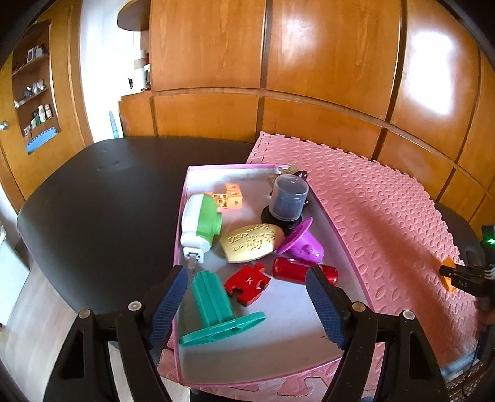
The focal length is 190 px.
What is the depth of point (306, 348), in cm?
14.2
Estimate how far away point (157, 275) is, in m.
0.214
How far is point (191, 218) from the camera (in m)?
0.187
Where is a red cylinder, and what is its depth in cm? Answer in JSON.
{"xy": [289, 270], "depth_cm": 18.3}
